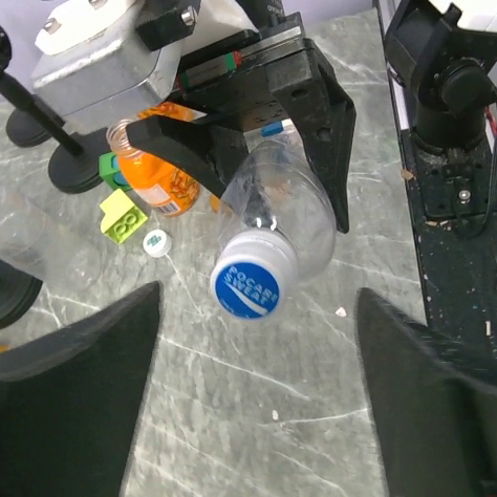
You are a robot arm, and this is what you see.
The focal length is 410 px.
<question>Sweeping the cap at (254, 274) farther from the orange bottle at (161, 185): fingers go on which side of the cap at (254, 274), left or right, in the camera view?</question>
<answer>Left</answer>
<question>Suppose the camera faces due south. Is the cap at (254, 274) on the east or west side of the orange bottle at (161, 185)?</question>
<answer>West</answer>
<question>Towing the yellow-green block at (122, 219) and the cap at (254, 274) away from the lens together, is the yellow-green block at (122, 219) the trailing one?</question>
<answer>No</answer>
